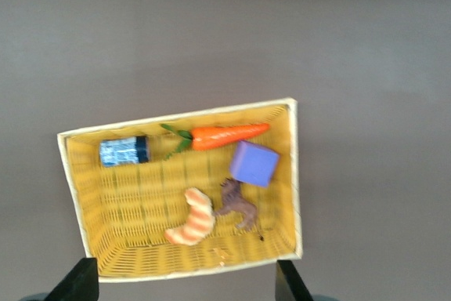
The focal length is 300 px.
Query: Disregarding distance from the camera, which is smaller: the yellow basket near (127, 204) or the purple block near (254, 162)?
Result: the purple block
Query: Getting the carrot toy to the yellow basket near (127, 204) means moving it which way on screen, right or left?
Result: left
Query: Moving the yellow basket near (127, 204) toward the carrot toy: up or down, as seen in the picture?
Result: up
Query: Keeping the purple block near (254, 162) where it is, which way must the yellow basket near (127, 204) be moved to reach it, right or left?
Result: right
